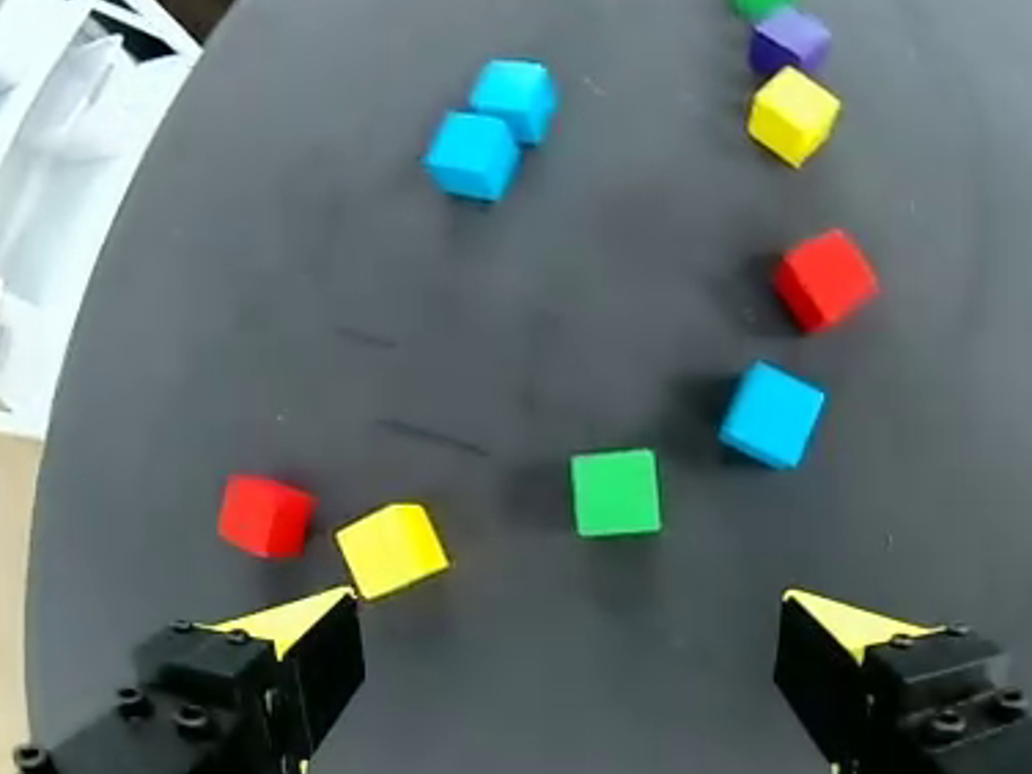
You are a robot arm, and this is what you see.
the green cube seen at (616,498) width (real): 30 millimeters
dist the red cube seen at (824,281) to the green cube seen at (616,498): 117 millimeters
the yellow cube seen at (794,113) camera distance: 224 millimeters
